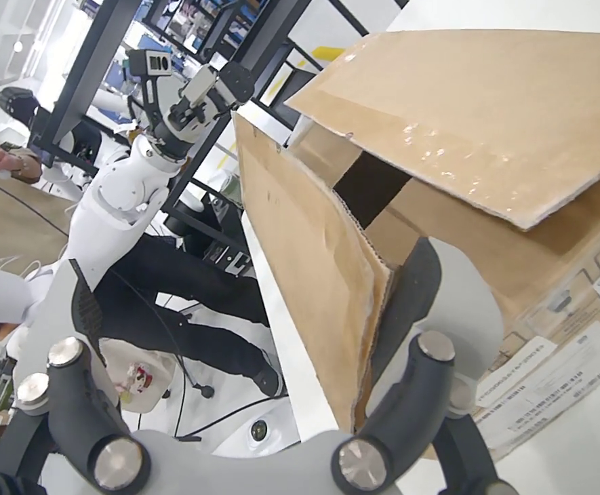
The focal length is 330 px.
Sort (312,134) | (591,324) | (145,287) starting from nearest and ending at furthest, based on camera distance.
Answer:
(591,324)
(312,134)
(145,287)

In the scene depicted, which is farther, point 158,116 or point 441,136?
point 158,116

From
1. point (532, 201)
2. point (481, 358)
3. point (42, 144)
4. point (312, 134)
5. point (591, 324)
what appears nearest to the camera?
point (481, 358)

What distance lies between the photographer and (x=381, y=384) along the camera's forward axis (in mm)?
82

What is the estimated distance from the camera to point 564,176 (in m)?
0.129

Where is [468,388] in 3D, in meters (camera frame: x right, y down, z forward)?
(0.040, 0.034, 0.085)

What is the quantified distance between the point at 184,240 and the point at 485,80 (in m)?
1.617

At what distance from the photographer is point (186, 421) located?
5.060 feet

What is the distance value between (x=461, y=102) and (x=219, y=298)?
3.535 feet

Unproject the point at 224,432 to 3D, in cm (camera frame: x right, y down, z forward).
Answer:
(-30.7, 76.4, 136.6)

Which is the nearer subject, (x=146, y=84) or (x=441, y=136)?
(x=441, y=136)

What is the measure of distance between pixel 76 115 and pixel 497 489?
3.548 feet

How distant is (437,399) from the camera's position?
0.235 feet

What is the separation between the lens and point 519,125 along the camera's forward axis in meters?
0.158

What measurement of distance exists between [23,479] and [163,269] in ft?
3.318

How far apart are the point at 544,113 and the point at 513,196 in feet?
0.177

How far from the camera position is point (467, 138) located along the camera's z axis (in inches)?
6.71

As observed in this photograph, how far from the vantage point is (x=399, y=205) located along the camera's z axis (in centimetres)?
23.5

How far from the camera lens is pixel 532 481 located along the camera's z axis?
245 millimetres

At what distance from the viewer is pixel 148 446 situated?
0.195 ft

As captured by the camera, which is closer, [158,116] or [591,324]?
[591,324]

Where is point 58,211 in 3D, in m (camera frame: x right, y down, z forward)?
(-0.710, -0.098, 0.882)
